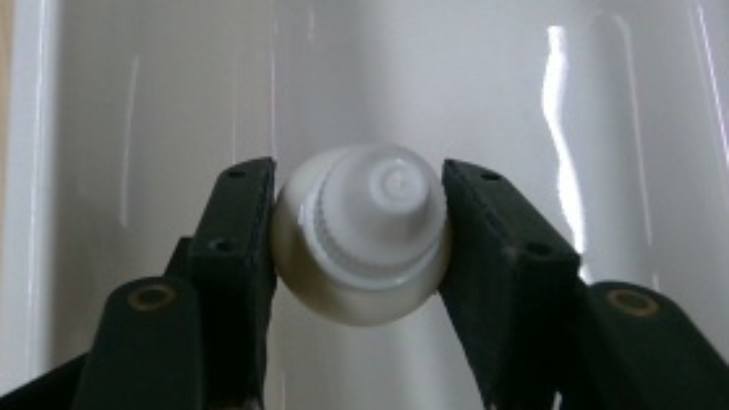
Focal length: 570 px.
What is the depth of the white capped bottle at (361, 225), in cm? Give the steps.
Actual span ≈ 2.8 cm
Edge pixels: (361, 144), (361, 325)
Span in the image = 325 - 144 = 181 px
Depth = focal length · actual span / span in the image = 570 · 2.8 / 181 = 8.8 cm
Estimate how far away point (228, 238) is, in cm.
7.7
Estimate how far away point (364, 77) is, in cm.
20.2
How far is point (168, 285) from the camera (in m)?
0.072
